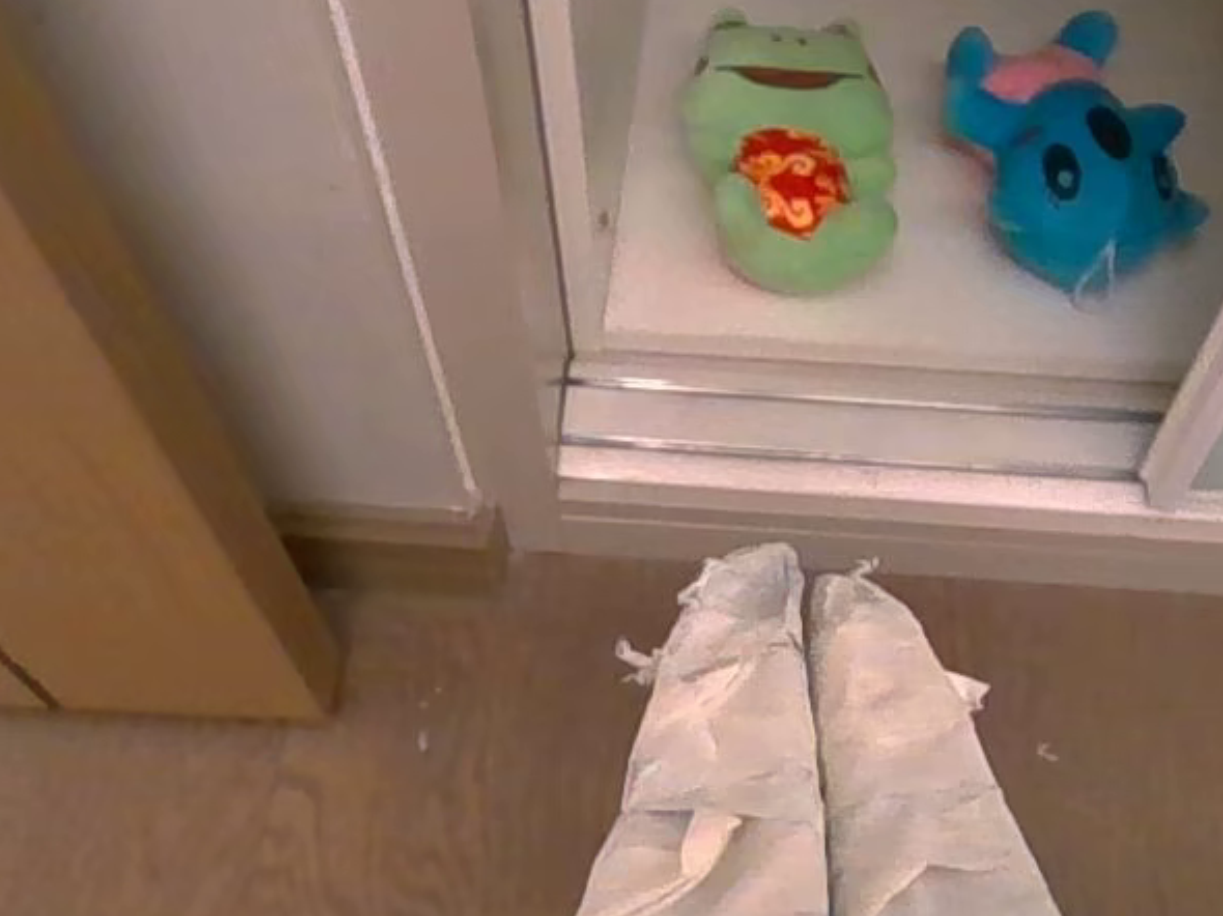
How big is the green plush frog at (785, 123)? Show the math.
Real size ≈ 16.0 cm
Opposite edges: (778, 28), (800, 292)
Apparent size = √((800 − 778)² + (292 − 28)²) = 265 px
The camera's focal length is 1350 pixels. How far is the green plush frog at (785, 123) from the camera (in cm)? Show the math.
Distance = focal length × real size ÷ apparent size = 1350 × 16.0 ÷ 265 = 81.5 cm
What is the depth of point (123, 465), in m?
0.513
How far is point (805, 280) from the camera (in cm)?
78.0
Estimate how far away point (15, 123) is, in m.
0.392
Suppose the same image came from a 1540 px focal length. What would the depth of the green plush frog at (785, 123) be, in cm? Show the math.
Distance = focal length × real size ÷ apparent size = 1540 × 16.0 ÷ 265 = 93.0 cm
